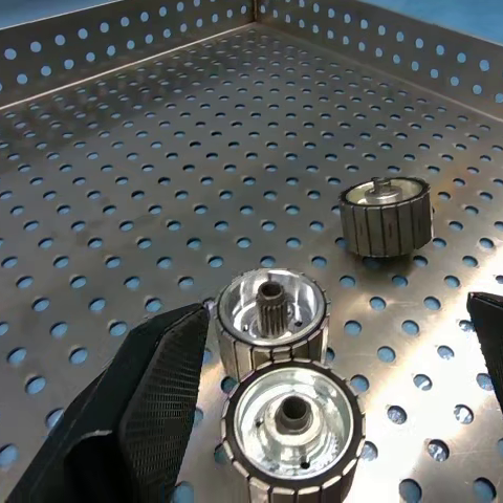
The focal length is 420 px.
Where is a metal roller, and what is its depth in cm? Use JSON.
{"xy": [386, 212], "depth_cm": 17.4}
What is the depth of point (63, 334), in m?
0.168
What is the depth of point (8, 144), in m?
0.251
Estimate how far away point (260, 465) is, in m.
0.098
